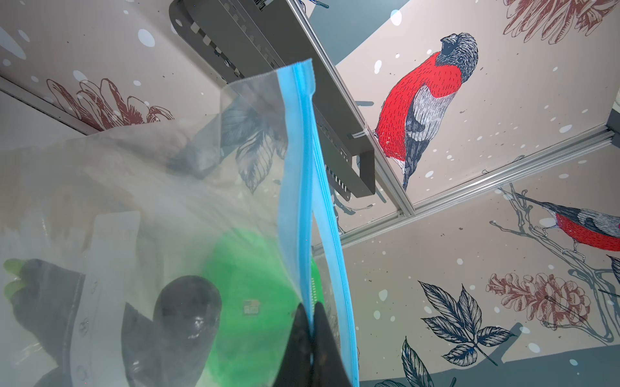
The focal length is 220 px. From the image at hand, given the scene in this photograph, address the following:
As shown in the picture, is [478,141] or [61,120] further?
[478,141]

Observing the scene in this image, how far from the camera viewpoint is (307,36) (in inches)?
12.59

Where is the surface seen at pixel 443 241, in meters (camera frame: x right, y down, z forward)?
(0.429, 0.157, 0.692)

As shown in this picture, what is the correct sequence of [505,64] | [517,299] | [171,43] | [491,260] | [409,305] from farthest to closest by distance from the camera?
1. [409,305]
2. [491,260]
3. [517,299]
4. [505,64]
5. [171,43]

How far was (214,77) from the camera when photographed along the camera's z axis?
406mm

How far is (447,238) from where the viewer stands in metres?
0.692

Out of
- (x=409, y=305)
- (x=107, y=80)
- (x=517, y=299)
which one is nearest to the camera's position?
(x=107, y=80)

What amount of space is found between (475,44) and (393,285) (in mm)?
637

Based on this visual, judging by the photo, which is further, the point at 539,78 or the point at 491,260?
the point at 491,260

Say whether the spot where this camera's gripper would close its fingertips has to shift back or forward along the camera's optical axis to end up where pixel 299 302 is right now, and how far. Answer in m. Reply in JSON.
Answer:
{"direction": "back", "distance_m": 0.029}

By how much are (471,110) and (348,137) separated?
31.3 centimetres

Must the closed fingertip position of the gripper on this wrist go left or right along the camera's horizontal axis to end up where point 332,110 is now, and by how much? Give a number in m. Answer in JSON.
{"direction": "right", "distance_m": 0.046}

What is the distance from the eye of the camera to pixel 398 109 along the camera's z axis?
502 millimetres

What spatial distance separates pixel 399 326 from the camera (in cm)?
65.4

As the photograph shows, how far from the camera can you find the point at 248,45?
21.9 centimetres

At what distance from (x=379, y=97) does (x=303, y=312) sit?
482mm

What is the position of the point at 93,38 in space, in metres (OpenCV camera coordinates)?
(-0.336, -0.220, 0.338)

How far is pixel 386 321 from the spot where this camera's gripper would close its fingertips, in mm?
722

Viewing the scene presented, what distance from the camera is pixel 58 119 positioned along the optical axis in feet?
1.267

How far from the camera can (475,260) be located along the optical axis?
0.617 m

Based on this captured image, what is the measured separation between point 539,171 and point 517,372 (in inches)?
19.80

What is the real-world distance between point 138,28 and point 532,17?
2.215 feet

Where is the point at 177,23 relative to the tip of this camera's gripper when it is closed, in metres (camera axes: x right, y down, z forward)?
(-0.130, -0.204, 0.119)

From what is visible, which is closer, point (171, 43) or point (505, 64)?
point (171, 43)

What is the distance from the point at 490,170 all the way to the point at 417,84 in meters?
0.434

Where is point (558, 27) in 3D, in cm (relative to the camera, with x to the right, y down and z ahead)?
(47.1, -28.5, 40.8)

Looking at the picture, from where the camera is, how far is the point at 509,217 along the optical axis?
621 mm
